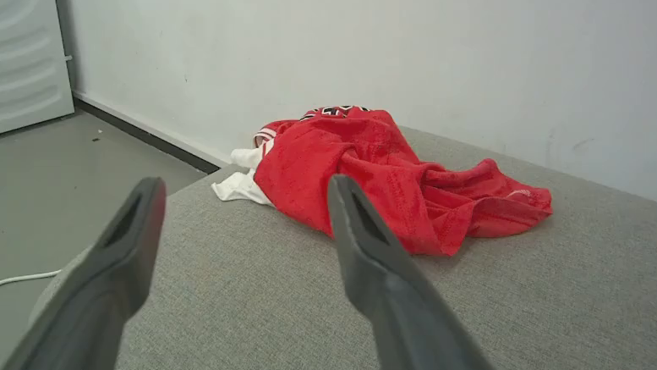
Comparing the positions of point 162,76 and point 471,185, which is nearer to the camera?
point 471,185

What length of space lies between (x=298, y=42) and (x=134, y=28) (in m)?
0.612

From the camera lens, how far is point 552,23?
59.9 cm

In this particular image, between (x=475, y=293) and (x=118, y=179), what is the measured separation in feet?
3.549

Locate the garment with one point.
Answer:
(390,185)

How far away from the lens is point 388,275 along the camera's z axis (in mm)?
82

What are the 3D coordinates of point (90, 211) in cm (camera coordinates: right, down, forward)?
(-60.0, 7.3, 100.2)

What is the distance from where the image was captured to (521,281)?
0.337m

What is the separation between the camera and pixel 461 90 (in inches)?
27.87

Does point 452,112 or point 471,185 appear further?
point 452,112

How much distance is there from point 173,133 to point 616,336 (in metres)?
1.161

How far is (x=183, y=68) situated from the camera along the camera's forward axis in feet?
3.514

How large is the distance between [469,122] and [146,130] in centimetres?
101.7

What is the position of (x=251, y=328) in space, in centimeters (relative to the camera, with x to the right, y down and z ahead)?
(-5.3, 9.8, 29.7)

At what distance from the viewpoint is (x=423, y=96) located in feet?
2.448

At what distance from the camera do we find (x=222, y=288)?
1.059 ft

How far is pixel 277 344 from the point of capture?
28.9 centimetres

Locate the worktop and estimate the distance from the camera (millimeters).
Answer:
(569, 326), 305 millimeters

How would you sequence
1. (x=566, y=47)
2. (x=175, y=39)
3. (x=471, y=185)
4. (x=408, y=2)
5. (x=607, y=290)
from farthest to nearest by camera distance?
(x=175, y=39), (x=408, y=2), (x=566, y=47), (x=471, y=185), (x=607, y=290)
